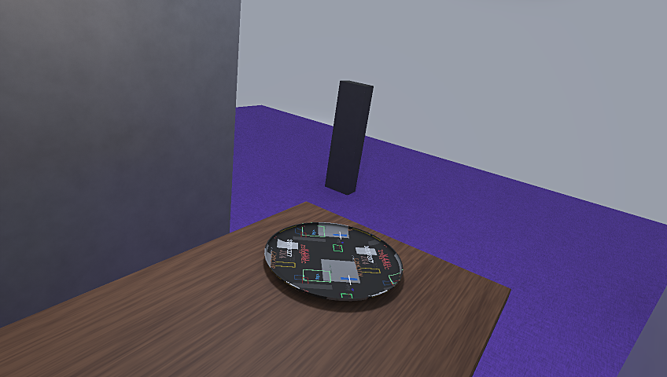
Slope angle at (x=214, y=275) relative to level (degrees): 0
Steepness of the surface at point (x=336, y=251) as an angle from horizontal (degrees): 0
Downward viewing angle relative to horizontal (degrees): 22
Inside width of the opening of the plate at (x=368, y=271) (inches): 10.4
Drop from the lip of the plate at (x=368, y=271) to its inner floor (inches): 0.6
